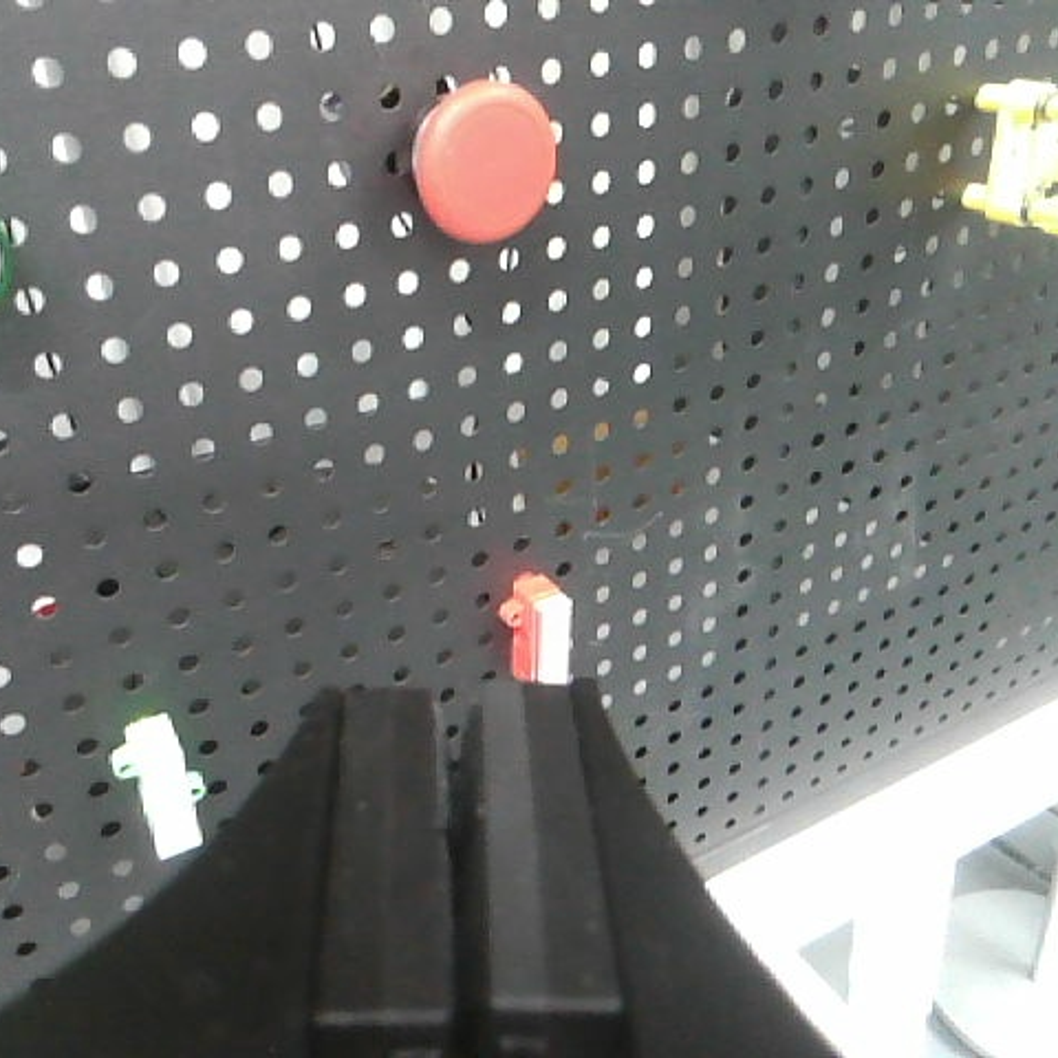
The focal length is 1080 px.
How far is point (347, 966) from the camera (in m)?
0.070
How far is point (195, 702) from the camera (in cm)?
31.9
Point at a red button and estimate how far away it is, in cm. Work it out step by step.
Position in the image: (486, 144)
Edge pixels: (486, 80), (486, 241)
Span in pixels = 241 - 80 = 161 px
Actual span ~ 3.8 cm
Distance = focal length * actual span / span in pixels = 1080 * 3.8 / 161 = 25.5 cm
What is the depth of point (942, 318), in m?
0.404
